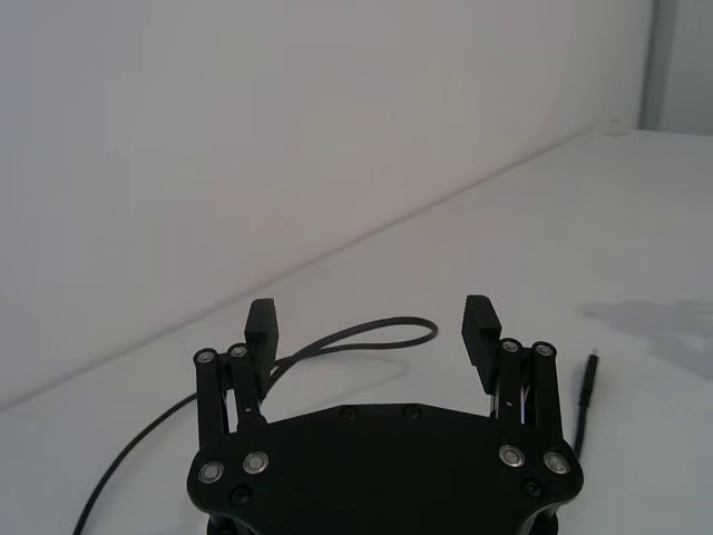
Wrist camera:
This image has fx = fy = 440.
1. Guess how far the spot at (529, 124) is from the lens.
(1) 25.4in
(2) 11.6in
1
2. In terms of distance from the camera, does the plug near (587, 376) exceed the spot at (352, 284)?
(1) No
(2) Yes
1
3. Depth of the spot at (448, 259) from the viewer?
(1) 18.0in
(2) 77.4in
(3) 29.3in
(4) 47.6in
1
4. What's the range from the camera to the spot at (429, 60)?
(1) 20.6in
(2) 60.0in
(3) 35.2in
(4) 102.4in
1
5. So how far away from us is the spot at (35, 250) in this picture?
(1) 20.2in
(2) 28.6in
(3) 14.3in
3
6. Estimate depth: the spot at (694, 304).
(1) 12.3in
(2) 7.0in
1
